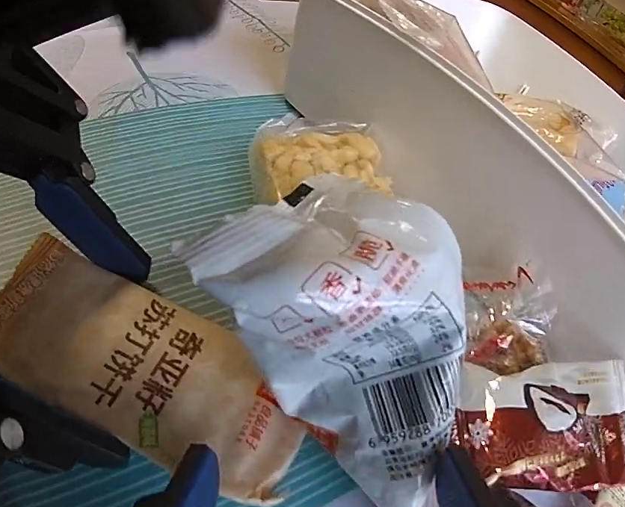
Depth to the surface at (398,256), please. Answer: Roughly 0.101 meters
Depth estimate for the surface at (195,390), please. Answer: Roughly 0.139 meters
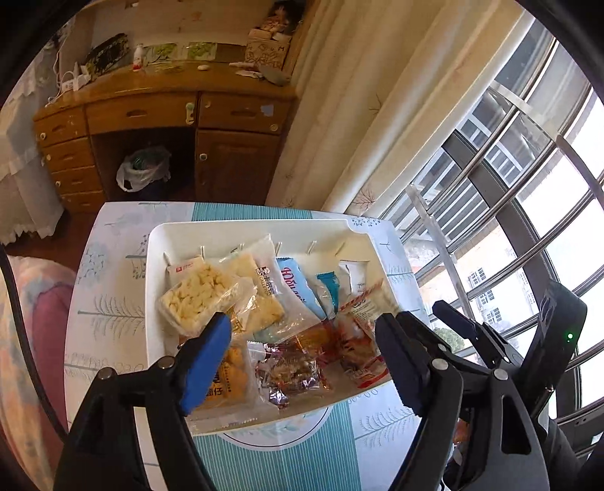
Depth to the surface at (261,387), please. Answer: Roughly 0.219 meters
Depth estimate for the surface at (252,80), please. Answer: Roughly 0.705 meters
